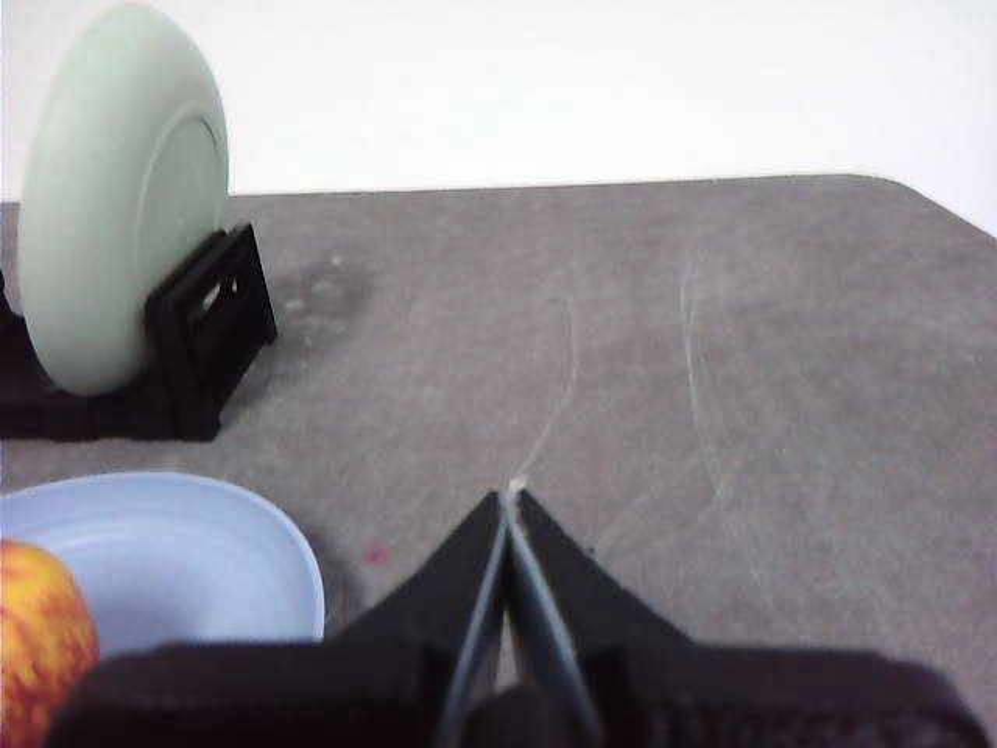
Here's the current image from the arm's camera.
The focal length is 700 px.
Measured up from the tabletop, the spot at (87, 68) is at 7.0 inches.
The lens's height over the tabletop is 8.6 inches.
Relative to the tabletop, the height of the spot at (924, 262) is 0.0 inches.
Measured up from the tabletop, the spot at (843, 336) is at 0.0 inches.
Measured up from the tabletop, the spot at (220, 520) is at 0.6 inches.
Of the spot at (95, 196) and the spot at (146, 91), the spot at (146, 91) is higher.
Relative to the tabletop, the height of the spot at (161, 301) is 3.0 inches.
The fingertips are 5.0 inches off the tabletop.
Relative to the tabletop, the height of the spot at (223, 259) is 2.8 inches.
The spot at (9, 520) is 0.8 inches above the tabletop.
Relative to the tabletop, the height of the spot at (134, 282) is 3.5 inches.
